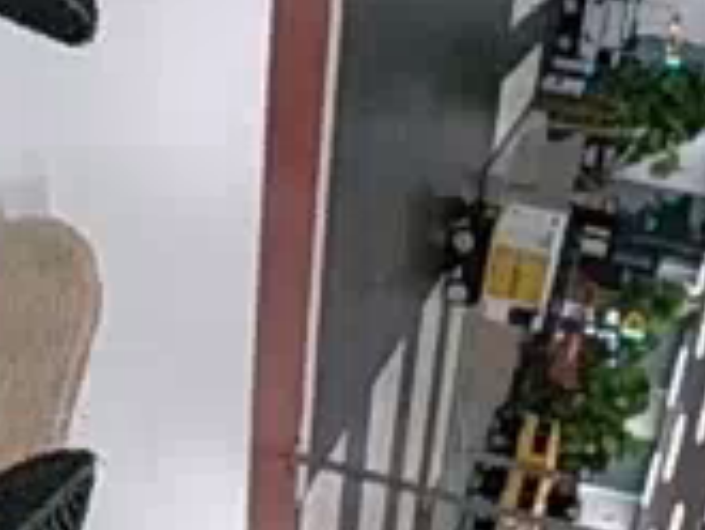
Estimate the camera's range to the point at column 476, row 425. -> 28.9 feet
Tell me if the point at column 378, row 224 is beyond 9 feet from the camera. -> Yes
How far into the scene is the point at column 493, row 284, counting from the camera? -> 19.1 feet
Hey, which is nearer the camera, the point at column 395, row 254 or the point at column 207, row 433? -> The point at column 207, row 433
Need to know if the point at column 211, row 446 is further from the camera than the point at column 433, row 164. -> No
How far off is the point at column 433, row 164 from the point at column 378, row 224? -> 3.2 feet
